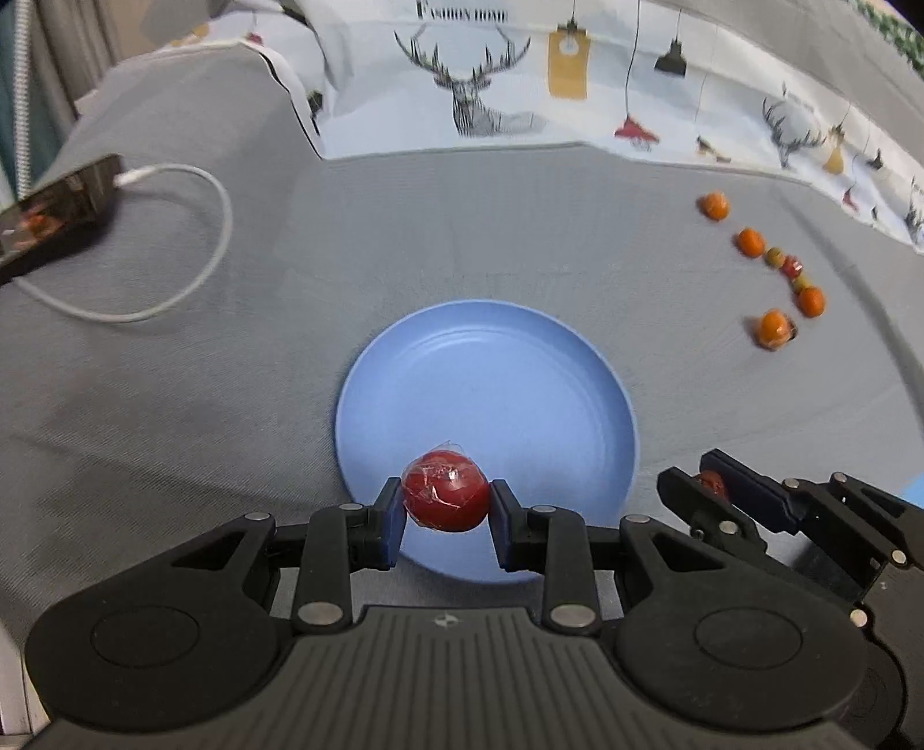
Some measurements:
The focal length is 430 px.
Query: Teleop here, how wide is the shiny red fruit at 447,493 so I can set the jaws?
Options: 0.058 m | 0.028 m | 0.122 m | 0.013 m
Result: 0.028 m
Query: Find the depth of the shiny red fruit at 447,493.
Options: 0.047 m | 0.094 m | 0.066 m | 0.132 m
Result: 0.132 m
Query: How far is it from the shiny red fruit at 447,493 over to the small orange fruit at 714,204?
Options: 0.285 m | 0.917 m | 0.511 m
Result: 0.511 m
